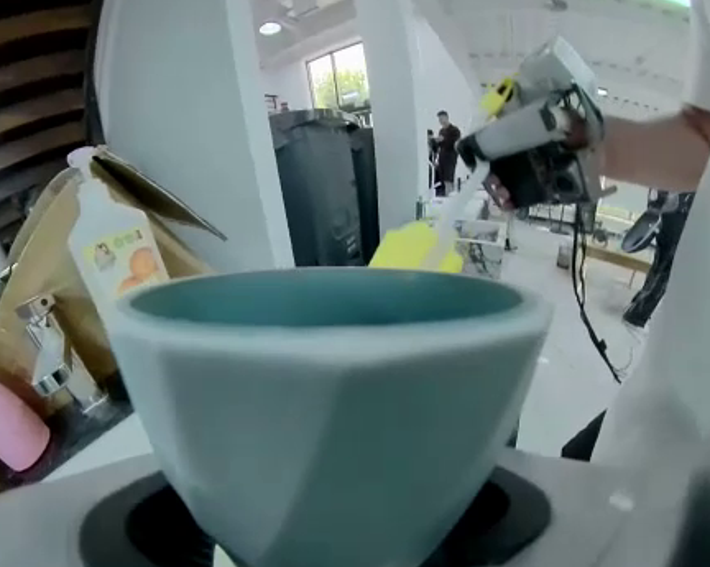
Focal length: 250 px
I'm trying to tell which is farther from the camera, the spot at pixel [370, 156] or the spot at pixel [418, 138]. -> the spot at pixel [370, 156]
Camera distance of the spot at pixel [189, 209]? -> approx. 334 millimeters
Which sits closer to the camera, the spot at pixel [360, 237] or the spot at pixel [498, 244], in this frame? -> the spot at pixel [498, 244]
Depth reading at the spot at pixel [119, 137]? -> approx. 1143 millimeters
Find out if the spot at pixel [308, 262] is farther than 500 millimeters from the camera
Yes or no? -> yes
